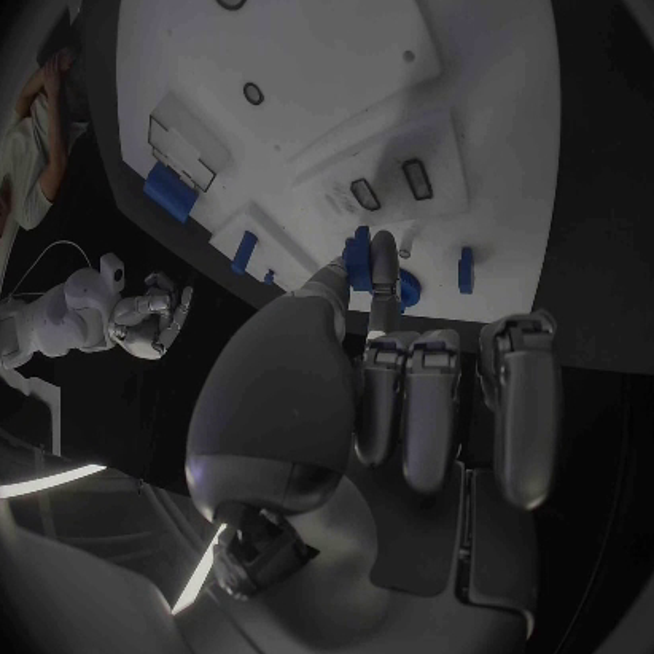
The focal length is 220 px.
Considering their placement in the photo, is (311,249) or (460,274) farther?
(311,249)

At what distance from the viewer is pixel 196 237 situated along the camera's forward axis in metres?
0.347

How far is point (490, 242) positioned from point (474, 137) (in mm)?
70

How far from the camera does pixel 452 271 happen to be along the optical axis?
166mm

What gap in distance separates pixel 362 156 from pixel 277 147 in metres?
0.055

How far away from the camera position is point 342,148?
11.2 cm

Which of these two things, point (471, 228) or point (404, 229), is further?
point (404, 229)

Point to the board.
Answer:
(443, 24)

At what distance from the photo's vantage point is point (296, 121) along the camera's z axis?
0.320 feet

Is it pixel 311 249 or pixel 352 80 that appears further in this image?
pixel 311 249

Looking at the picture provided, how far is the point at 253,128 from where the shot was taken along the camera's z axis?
0.358ft

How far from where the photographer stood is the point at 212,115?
0.376 ft

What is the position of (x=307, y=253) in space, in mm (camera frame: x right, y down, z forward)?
(-23, -67, 243)

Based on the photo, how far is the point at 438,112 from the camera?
0.229 ft

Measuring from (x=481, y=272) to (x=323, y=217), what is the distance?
137mm

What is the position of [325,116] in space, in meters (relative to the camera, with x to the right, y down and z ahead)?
(-0.003, -0.085, 0.090)

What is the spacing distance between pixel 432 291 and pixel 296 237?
151 millimetres

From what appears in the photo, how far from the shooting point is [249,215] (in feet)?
0.632
